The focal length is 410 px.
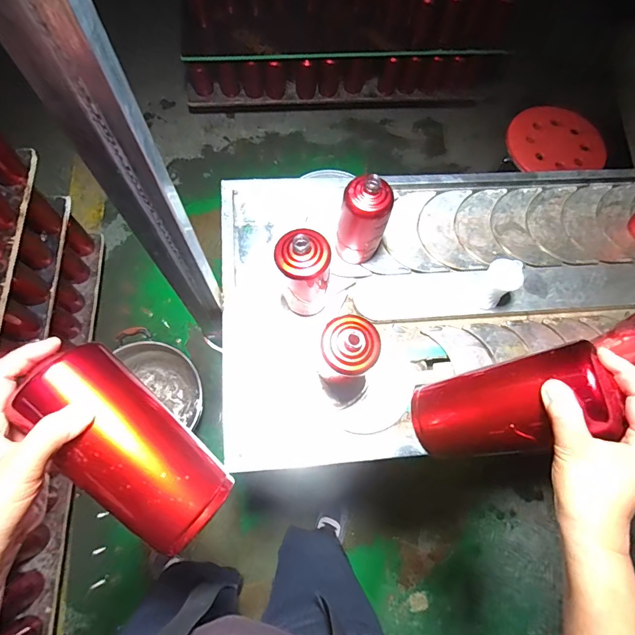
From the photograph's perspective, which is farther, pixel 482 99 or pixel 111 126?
pixel 482 99

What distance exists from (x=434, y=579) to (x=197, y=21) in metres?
2.075

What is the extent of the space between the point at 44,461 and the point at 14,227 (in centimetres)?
93.1

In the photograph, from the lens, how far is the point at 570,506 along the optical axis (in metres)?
0.303

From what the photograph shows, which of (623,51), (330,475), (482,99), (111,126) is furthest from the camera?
(482,99)

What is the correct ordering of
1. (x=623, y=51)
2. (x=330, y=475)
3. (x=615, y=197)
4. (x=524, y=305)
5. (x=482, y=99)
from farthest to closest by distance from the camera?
(x=482, y=99)
(x=623, y=51)
(x=330, y=475)
(x=615, y=197)
(x=524, y=305)

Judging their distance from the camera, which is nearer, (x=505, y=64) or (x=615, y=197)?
(x=615, y=197)

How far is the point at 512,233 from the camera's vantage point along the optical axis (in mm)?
825

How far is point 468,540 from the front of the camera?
125.5 cm

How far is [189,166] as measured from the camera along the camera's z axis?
170.0 cm

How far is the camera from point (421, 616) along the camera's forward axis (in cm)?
119.8

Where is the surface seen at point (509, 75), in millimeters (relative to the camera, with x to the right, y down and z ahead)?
(790, -994, 1684)

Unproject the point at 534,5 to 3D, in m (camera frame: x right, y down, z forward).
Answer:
(0.808, -1.159, 1.523)

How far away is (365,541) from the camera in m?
1.252

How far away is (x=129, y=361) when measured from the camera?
123.8cm

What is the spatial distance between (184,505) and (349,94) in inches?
72.27

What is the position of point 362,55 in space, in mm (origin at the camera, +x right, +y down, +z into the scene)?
(180, -1054, 1646)

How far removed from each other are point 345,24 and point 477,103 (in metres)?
0.645

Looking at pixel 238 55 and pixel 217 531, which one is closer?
pixel 217 531

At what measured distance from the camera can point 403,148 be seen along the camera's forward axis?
1.908m

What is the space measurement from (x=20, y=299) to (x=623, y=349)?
1.387 m

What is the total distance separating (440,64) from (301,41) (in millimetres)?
584

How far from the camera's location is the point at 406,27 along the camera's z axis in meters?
1.604
